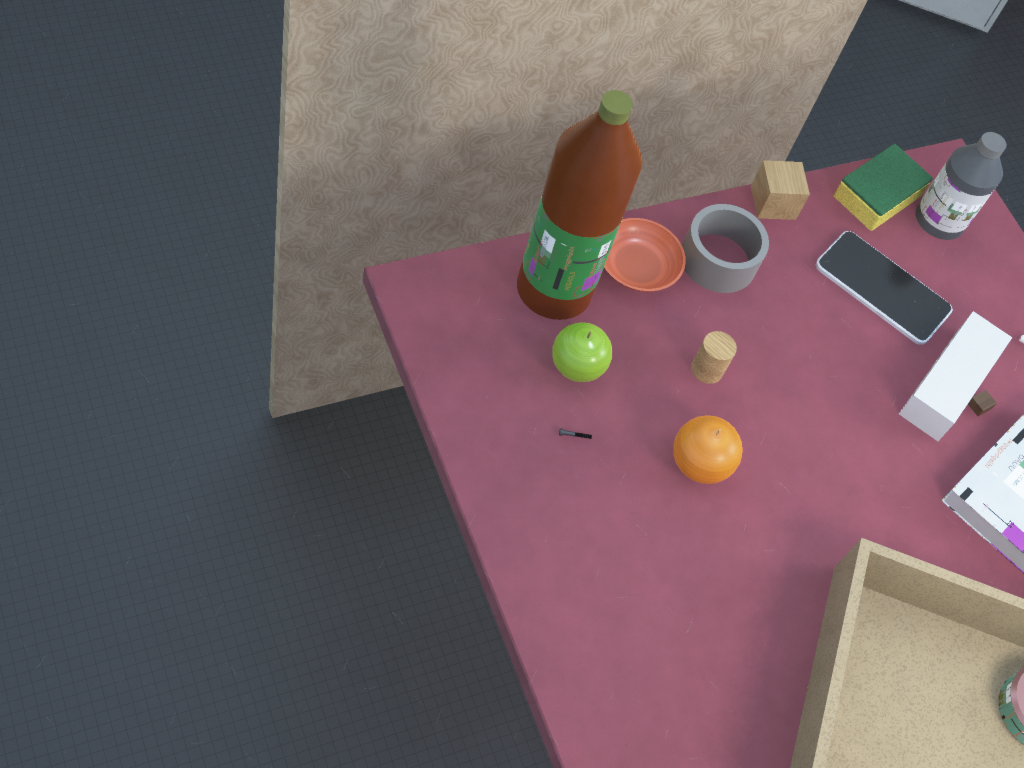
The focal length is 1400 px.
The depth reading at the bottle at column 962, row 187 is 1.7 m.
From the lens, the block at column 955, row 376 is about 1.6 m away.
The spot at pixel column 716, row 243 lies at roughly 1.7 m from the camera.
